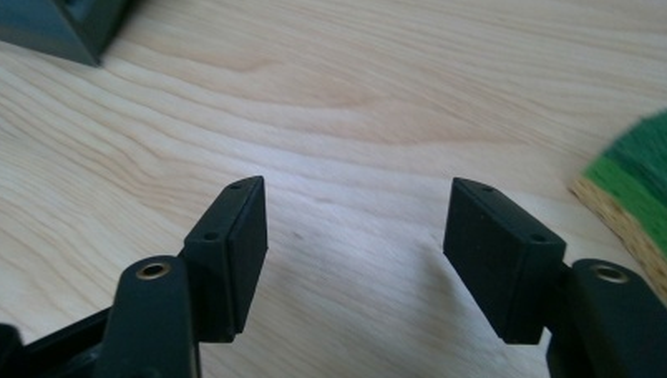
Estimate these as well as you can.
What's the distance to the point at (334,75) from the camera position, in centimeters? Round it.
16 cm.

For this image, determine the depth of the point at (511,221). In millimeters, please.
76 mm.

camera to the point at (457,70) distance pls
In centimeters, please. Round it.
16 cm.

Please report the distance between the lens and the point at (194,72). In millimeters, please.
162 mm.

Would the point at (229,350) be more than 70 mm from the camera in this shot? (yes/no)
Yes.

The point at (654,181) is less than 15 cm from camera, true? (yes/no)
Yes.

